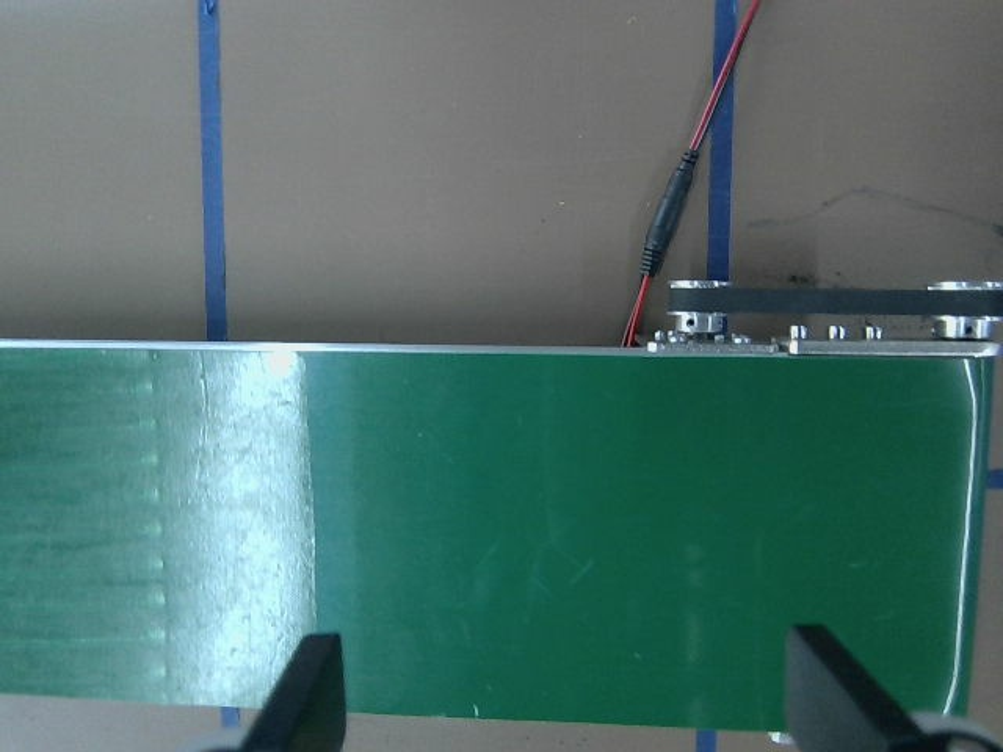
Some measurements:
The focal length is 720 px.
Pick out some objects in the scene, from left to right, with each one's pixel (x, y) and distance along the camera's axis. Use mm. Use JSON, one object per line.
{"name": "green conveyor belt", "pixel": [610, 536], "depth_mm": 289}
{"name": "black cable connector", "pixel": [665, 223], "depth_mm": 333}

